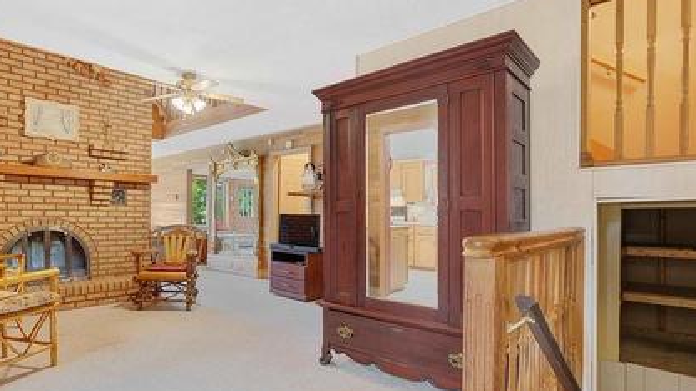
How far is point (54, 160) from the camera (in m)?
4.04
